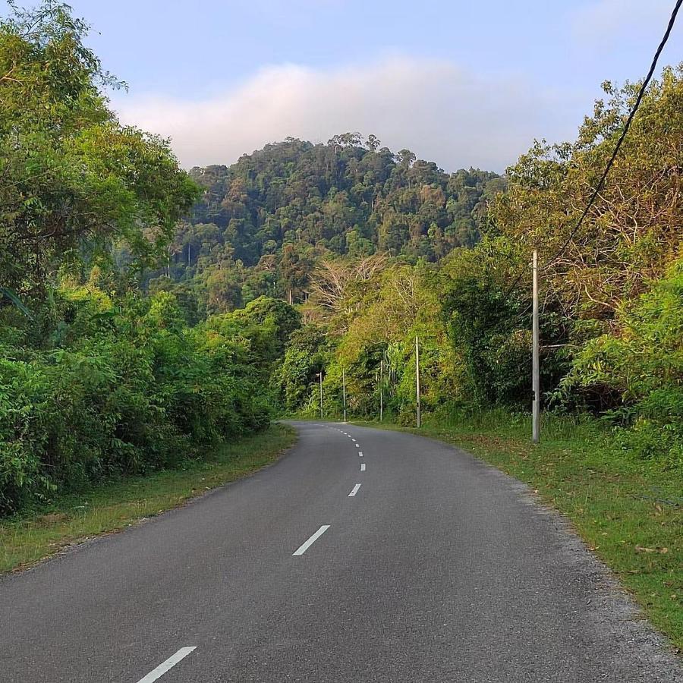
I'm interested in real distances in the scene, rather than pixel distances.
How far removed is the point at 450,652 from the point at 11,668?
10.5 feet

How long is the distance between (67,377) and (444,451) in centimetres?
1349

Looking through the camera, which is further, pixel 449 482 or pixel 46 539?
pixel 449 482

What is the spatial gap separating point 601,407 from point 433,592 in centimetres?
2420

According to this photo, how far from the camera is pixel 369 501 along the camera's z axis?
12.9m

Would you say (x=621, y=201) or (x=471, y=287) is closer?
(x=621, y=201)

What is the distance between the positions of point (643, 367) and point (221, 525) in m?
12.4

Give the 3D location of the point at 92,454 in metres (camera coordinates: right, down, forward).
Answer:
(-5.51, 2.52, 15.59)

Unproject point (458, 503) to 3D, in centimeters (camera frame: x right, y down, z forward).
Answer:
(204, 281, 1221)

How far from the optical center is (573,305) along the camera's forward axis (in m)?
26.9

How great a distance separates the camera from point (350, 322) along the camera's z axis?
74.9 m

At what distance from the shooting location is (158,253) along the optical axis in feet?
71.7

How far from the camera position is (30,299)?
17688 mm

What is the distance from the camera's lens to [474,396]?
38375 millimetres

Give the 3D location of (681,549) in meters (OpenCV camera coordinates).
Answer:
(3.85, 2.36, 7.95)

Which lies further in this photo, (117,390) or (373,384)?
(373,384)

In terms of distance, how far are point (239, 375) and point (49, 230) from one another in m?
21.6

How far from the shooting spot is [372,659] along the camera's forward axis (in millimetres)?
4984

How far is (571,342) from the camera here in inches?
1107

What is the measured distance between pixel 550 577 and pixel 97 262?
1525 cm

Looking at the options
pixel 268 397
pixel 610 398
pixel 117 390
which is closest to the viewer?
pixel 117 390

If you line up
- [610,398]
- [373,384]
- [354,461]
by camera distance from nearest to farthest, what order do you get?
[354,461], [610,398], [373,384]

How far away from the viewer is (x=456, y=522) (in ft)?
34.0
